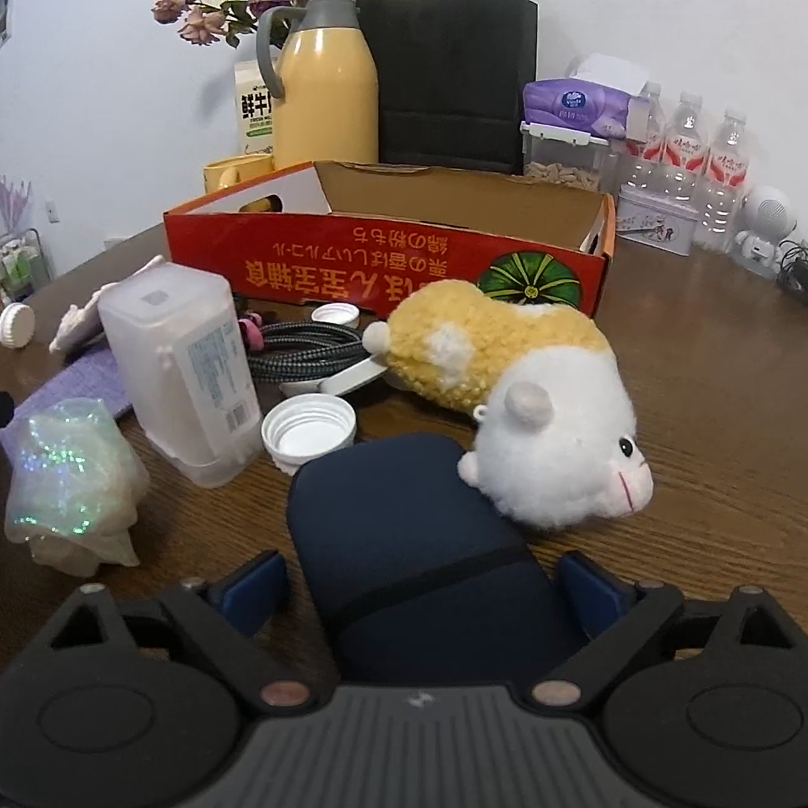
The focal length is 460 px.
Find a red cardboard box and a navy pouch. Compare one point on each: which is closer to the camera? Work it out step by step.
Red cardboard box: pixel (385, 260), depth ≈ 25.8 cm
Navy pouch: pixel (414, 559), depth ≈ 13.3 cm
Comparison: 13.3 < 25.8
Answer: navy pouch
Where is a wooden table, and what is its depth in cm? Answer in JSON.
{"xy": [733, 472], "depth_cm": 20.2}
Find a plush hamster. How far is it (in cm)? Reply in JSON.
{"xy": [520, 404], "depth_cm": 12.7}
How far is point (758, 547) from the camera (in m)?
0.166
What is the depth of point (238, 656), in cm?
6.4
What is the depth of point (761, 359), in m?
0.296
